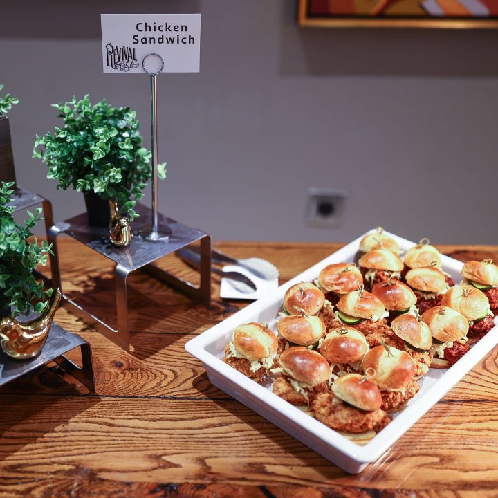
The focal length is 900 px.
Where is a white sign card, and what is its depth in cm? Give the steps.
Pixel: (149, 41)
Edges: (102, 41), (199, 41)
Size in the image = 199 - 102 = 97 px
True size ~ 14.7 cm
Depth = focal length * true size / size in the image = 900 * 14.7 / 97 = 136.4 cm
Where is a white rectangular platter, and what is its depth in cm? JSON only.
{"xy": [304, 421], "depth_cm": 117.7}
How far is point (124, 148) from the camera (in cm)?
139.6
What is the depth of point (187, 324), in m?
1.487
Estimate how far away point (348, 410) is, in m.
1.187
